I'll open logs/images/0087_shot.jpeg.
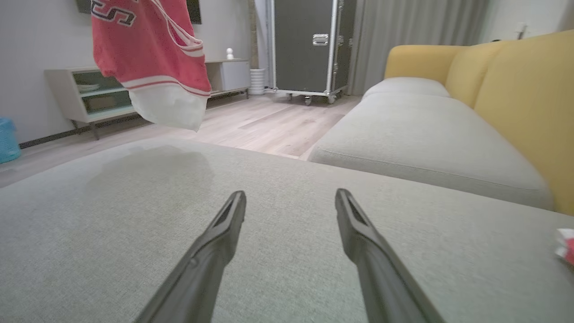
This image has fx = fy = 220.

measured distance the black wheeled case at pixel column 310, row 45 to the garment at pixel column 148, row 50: 236.0 cm.
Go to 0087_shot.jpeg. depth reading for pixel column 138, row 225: 25.9 cm.
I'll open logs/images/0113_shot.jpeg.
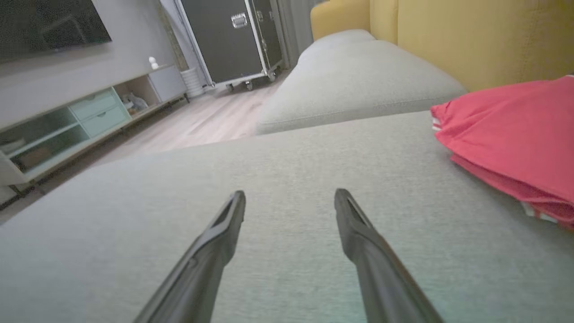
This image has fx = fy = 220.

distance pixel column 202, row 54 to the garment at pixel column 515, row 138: 284.5 cm.
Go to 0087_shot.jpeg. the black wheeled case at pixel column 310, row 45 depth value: 231.8 cm.
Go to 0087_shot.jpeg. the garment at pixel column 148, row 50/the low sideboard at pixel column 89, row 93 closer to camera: The garment.
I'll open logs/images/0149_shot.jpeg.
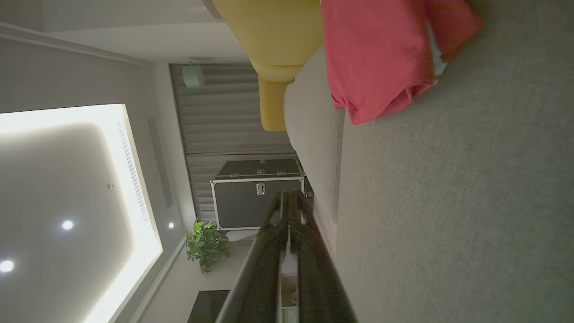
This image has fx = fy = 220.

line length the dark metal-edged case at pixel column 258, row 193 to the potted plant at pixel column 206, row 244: 121.4 cm.
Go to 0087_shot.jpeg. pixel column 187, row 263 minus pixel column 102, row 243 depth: -16.9 cm.
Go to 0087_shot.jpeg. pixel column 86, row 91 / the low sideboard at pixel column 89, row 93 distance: 9.3 cm.
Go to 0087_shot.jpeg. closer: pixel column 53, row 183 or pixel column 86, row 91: Pixel column 53, row 183.
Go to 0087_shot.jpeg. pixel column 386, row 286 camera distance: 6.2 cm.
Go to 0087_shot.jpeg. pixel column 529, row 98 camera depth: 65.0 cm.
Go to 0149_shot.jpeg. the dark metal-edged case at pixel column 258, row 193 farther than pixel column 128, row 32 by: 116.9 cm.
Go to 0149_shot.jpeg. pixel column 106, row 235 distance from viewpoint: 256.7 cm.
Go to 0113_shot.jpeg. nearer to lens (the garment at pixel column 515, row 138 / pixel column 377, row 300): Pixel column 377, row 300.
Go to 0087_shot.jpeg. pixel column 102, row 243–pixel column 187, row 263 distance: 24.5 cm.
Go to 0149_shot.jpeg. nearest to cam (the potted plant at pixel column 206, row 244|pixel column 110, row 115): Pixel column 110, row 115.
